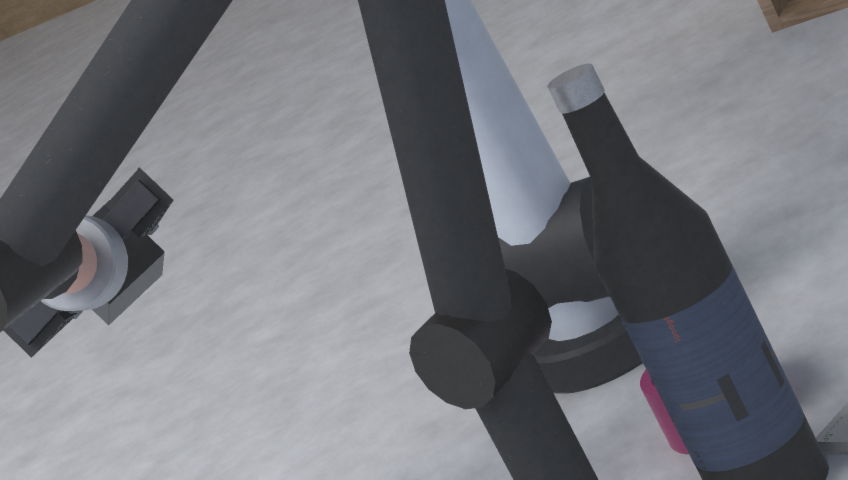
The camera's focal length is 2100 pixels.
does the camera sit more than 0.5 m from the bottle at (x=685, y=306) yes
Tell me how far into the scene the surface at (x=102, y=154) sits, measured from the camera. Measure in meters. 1.18
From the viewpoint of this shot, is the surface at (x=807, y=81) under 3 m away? yes
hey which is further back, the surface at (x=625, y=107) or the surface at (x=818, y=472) surface at (x=625, y=107)
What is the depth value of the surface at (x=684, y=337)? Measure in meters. 1.26
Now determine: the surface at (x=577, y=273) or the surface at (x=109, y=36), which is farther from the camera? surface at (x=577, y=273)
